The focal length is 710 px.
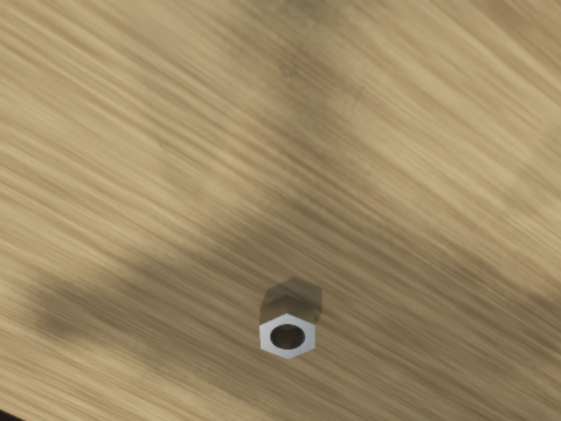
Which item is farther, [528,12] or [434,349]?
[434,349]

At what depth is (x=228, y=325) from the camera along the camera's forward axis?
17.4 cm

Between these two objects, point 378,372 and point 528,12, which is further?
point 378,372

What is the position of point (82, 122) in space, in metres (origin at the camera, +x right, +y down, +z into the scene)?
(-0.040, -0.018, 0.143)

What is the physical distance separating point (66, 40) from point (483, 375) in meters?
0.129

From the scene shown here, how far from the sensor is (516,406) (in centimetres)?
19.0

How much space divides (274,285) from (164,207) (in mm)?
33

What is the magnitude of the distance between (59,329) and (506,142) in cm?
11.4

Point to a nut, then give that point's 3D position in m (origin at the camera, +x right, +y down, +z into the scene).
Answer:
(286, 338), at (0.002, 0.031, 0.172)

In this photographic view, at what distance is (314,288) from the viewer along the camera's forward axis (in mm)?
167

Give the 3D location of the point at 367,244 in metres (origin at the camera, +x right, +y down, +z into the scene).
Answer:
(0.019, 0.008, 0.160)

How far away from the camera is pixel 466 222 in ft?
0.513

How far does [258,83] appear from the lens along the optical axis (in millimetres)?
138

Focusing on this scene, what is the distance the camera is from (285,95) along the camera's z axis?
139 millimetres

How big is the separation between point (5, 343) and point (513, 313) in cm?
12.6

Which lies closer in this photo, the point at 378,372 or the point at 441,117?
the point at 441,117

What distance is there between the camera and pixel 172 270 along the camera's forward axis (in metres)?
0.164

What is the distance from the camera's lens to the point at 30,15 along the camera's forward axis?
0.130m
